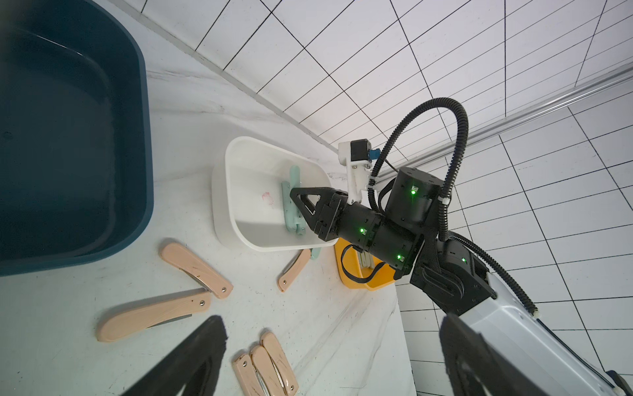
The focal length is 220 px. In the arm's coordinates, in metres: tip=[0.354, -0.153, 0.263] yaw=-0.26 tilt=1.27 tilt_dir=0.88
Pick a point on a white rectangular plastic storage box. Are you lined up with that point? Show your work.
White rectangular plastic storage box: at (251, 172)
Where the gripper would land if it went straight down: (128, 343)
Gap right in the picture ≈ 0.080 m
Gap up in the picture ≈ 0.246 m
Picture right, in the arm's axes = (cos(yaw), sin(yaw)) = (cos(-0.26), sin(-0.26)) = (0.966, -0.257)
Picture up, in the arm's axes = (-sin(yaw), cos(yaw)) = (0.257, 0.966)
Move = gap right × picture right + gap up × picture up = 0.080 × (0.966, -0.257) + 0.246 × (0.257, 0.966) = (0.141, 0.217) m
New position = tip + move = (0.354, -0.153) + (0.141, 0.217) = (0.495, 0.064) m
Distance to move = √(0.141² + 0.217²) = 0.259 m
Lined up (within 0.02 m)? 0.259 ≥ 0.02, so no
